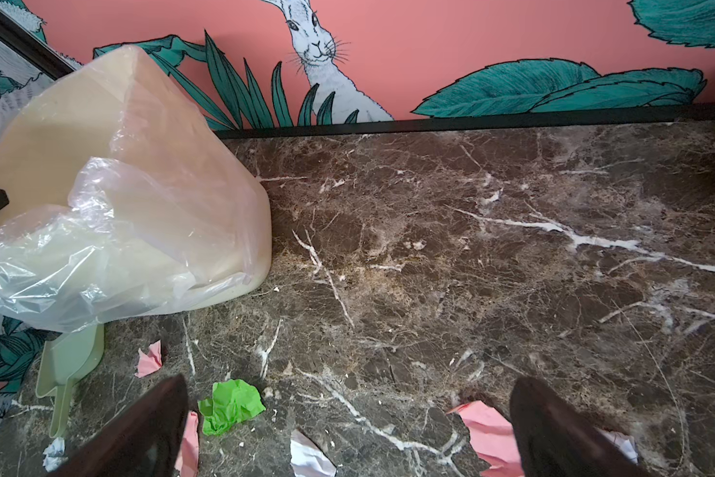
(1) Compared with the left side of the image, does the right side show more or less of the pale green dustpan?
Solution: less
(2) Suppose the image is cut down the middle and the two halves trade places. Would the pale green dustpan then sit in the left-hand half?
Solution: no
